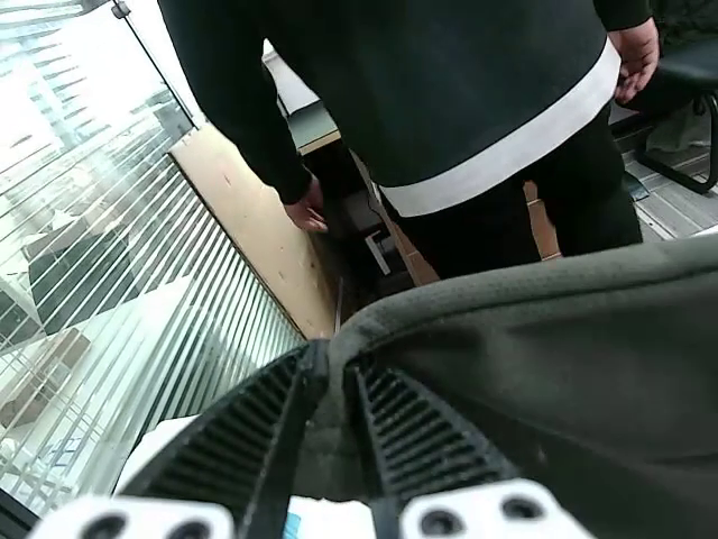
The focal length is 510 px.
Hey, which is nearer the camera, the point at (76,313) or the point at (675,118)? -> the point at (76,313)
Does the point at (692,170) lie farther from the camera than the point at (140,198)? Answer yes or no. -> yes
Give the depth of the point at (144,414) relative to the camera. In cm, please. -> ~87 cm
